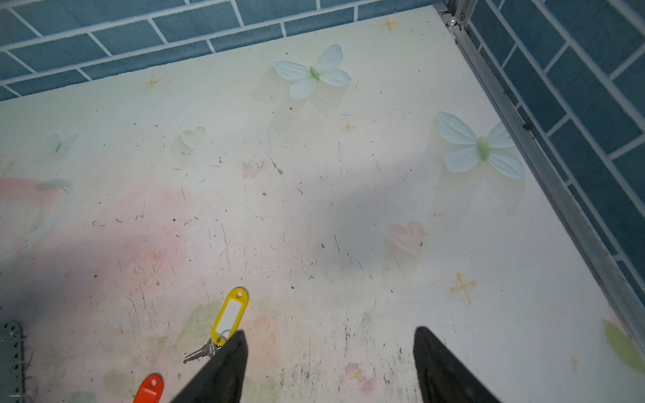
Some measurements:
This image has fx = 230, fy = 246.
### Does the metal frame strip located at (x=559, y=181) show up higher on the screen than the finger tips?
Yes

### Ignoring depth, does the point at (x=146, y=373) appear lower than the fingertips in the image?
Yes

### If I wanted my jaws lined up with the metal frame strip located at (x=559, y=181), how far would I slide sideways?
Right 12.0 inches

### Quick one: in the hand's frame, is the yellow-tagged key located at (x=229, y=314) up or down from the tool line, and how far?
Down 3.8 inches

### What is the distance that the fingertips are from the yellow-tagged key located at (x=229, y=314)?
6.5 inches

